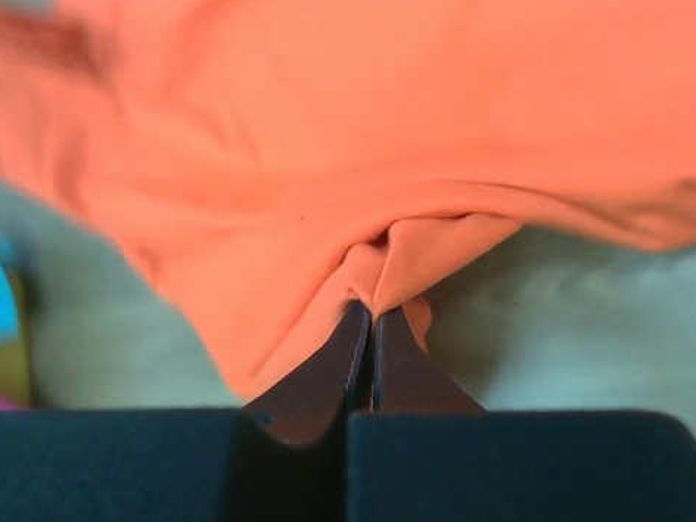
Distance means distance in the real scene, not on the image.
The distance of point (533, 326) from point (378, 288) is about 12.5 cm.
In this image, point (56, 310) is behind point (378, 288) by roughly 27.4 cm.
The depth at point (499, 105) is 24.3 cm.
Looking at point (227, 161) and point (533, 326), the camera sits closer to point (533, 326).
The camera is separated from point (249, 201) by 29.5 cm.
